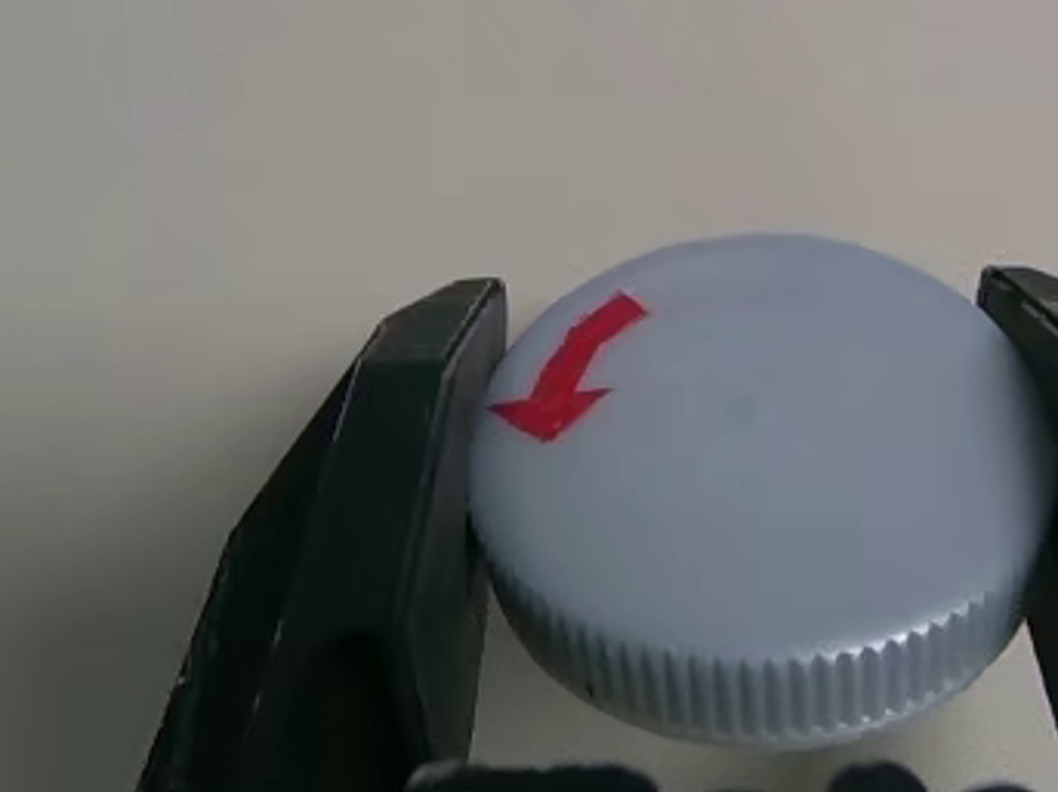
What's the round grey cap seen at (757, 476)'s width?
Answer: Best guess: 4.5 cm.
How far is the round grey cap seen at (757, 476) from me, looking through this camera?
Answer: Roughly 9.4 cm from the viewpoint.
